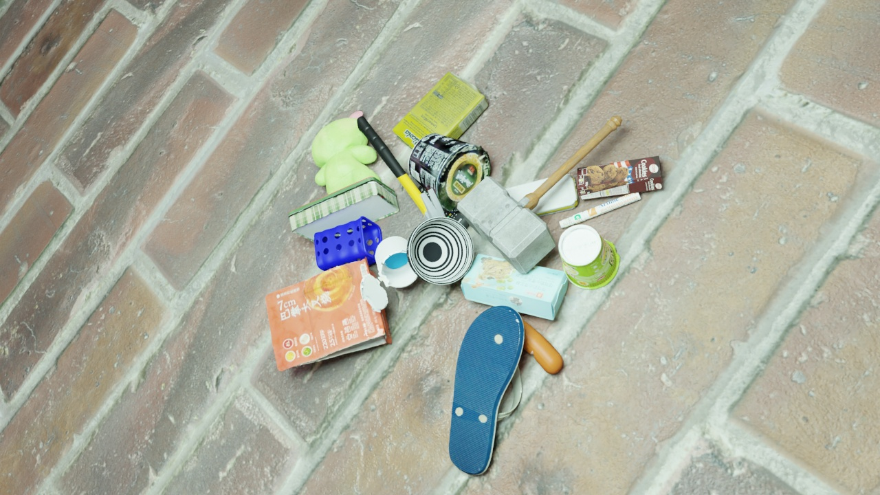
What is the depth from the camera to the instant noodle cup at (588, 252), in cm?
106.7
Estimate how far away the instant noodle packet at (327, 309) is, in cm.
120.7
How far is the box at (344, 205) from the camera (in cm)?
128.6
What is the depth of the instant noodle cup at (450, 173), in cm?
121.7
